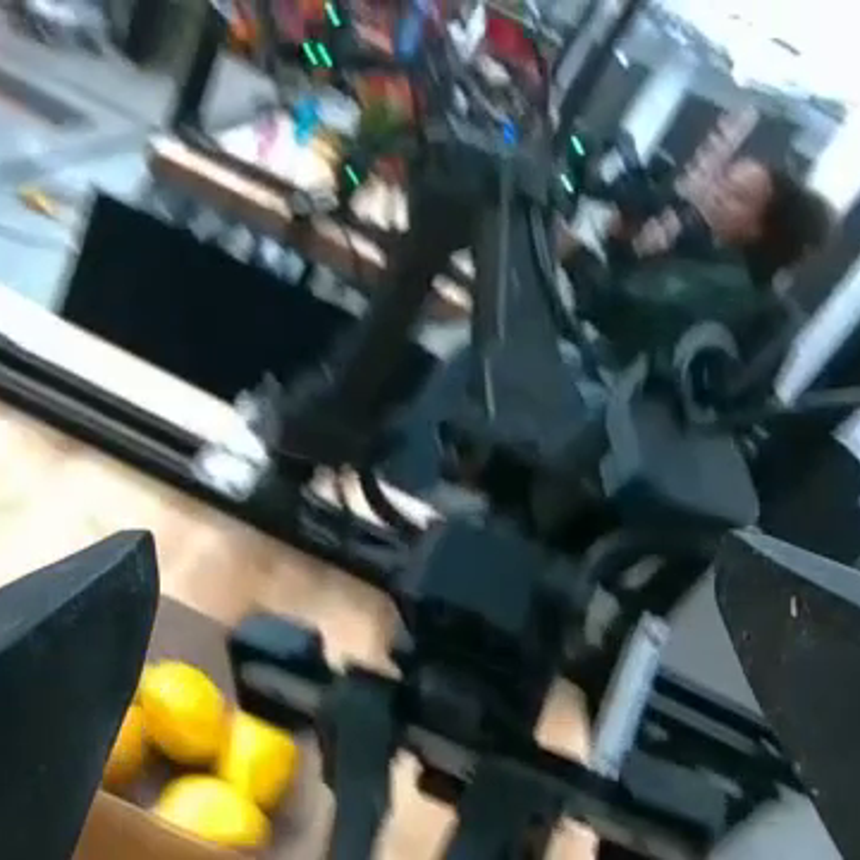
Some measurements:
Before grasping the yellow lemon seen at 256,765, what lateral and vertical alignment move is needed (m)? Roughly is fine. 0.09 meters left, then 0.31 meters down
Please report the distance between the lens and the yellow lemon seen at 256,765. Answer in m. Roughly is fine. 0.50 meters
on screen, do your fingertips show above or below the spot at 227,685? above
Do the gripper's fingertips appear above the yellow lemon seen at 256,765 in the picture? yes
